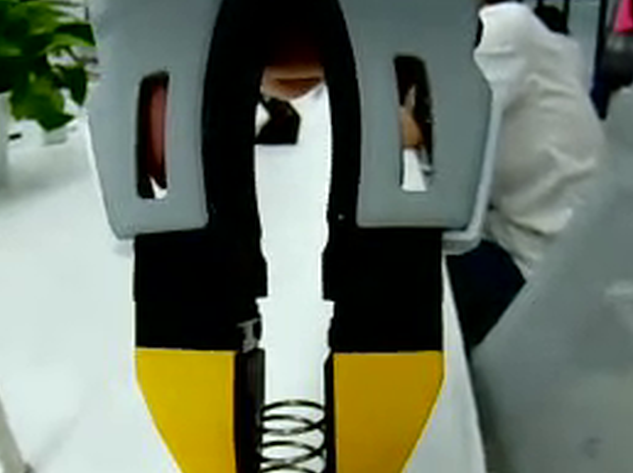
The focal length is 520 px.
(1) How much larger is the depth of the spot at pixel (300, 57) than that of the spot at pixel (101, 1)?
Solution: 1.2 in
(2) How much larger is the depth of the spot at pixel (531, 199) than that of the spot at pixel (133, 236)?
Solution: 30.5 in
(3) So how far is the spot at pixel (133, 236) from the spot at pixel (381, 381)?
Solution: 2.2 in
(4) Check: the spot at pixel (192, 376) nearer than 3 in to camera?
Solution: No
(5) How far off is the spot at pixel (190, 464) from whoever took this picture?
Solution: 3.8 in
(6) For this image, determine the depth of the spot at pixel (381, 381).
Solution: 3.7 in
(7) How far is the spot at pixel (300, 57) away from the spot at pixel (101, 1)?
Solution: 2.1 in
